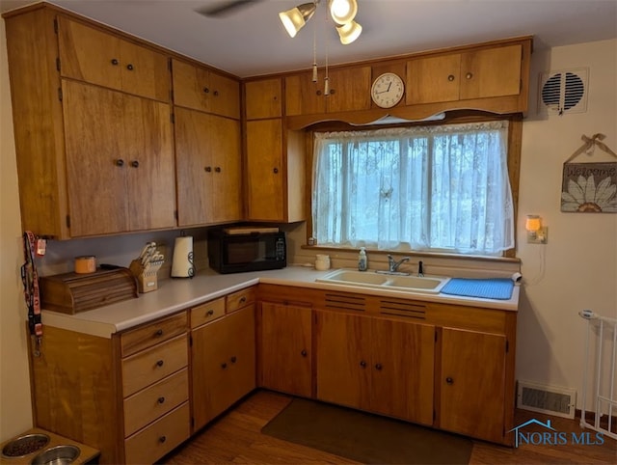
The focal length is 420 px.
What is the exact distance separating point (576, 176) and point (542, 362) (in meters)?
1.25

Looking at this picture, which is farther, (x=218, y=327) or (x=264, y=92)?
(x=264, y=92)

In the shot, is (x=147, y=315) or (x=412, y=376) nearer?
(x=147, y=315)

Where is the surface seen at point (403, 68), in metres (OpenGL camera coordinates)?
(0.62, 1.08, -2.75)

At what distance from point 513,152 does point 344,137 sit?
1203 mm

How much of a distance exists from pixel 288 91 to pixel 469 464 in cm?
269

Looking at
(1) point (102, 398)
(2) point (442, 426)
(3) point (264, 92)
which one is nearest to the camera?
(1) point (102, 398)

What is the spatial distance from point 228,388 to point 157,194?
1.34 metres

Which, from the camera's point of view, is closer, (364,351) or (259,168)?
(364,351)

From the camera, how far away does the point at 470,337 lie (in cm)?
242

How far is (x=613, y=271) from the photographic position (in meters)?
2.61

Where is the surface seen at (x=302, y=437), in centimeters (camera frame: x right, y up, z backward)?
(-4, -125, -256)

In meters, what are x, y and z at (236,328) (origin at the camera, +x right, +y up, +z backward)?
(-0.49, -0.65, -2.84)

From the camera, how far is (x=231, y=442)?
2.52m

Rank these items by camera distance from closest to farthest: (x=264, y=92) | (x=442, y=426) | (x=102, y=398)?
(x=102, y=398) → (x=442, y=426) → (x=264, y=92)

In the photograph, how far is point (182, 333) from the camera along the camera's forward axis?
7.84ft

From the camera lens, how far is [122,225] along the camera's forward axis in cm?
241

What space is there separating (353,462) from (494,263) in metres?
1.57

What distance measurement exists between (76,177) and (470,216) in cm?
244

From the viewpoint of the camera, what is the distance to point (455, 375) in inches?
97.9

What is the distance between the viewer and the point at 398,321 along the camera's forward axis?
261 centimetres

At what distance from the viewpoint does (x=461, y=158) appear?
2.89m

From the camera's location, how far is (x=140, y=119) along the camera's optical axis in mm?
2488
